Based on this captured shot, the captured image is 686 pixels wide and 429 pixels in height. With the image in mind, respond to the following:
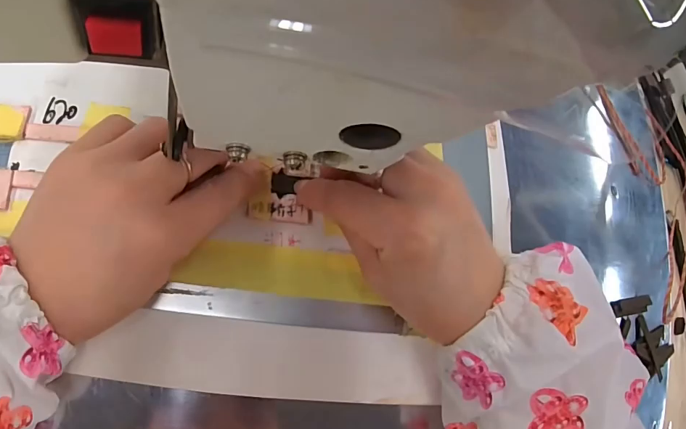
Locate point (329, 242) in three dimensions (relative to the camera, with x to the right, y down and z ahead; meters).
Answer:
(-0.007, 0.014, 0.232)

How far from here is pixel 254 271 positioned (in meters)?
0.213

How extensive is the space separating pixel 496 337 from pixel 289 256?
0.108 metres

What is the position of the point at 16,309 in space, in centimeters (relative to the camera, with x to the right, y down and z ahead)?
(-11.3, 3.2, 12.3)

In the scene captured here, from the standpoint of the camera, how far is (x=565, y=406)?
0.180 metres

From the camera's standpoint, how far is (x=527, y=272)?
7.69 inches

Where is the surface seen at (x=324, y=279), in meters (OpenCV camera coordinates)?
(-0.009, 0.033, 0.223)

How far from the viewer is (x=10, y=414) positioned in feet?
0.396

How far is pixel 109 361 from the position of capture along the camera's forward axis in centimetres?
18.0

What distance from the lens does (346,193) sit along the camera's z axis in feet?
0.624

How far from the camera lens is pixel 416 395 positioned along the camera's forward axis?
0.226 m

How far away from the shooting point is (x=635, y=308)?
0.308 m

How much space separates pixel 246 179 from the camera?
205 mm
